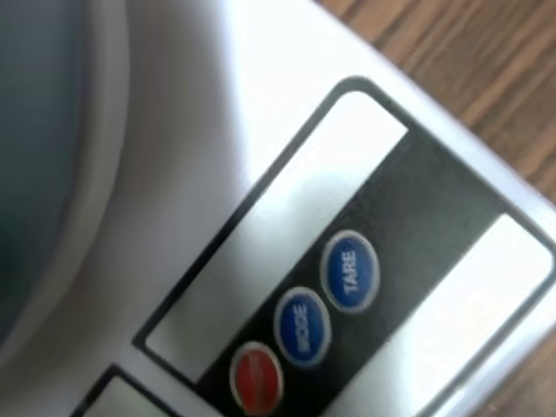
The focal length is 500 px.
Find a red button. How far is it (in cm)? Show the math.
Position in the image: (257, 379)
Edge pixels: (231, 381), (281, 381)
Size in pixels = 281 - 231 = 50 px
True size ≈ 1.0 cm
Depth = focal length × true size / size in pixels = 500 × 1.0 / 50 = 10.0 cm
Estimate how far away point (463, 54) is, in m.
0.108
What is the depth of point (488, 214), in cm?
9.3
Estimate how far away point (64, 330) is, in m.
0.102
